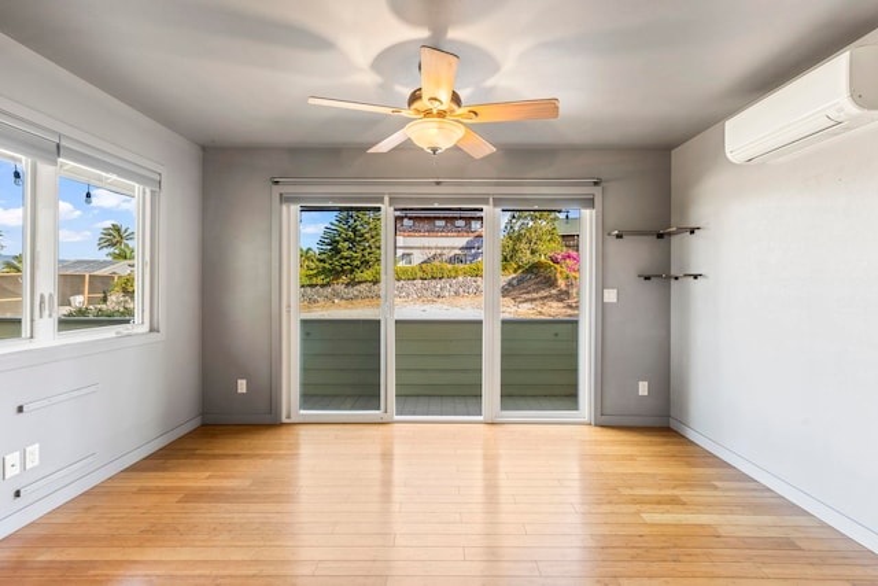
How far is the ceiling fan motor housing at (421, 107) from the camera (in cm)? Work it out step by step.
Opposite edges: (407, 100), (461, 100)
Real size: about 26.4 cm
Size in pixels = 461 - 407 = 54 px
Focal length: about 450 px
Depth = focal length * real size / size in pixels = 450 * 26.4 / 54 = 220.0 cm
